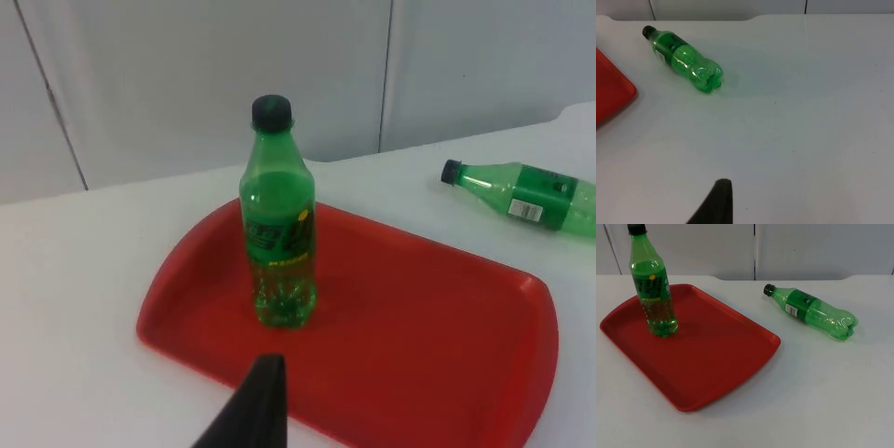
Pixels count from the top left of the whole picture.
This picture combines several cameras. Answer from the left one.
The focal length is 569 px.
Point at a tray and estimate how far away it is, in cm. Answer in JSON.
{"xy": [420, 318], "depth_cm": 56.7}
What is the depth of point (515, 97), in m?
0.815
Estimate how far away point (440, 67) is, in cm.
74.2
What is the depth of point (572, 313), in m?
0.571
